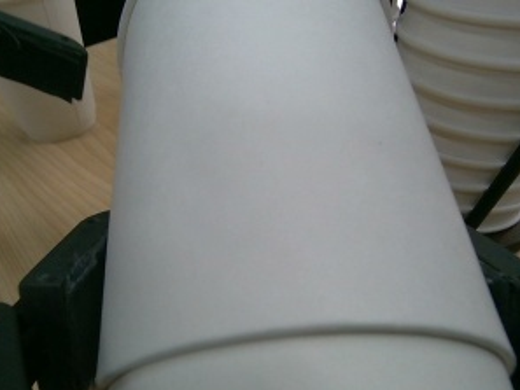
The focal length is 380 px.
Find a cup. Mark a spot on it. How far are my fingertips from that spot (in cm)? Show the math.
Where the fingertips would meet: pixel (264, 231), depth ≈ 11.2 cm
Cup: pixel (284, 195), depth ≈ 5.6 cm
Ahead = object depth − fingertip depth = 5.6 − 11.2 = -5.6 cm
Right of the fingertips ≈ -0.1 cm
Down from the fingertips ≈ -0.9 cm
Total distance = √(ahead² + right² + down²) = √((-5.6)² + (-0.1)² + (-0.9)²) = 5.7 cm
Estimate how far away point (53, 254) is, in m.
0.072
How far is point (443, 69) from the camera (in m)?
0.152
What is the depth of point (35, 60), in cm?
15.1
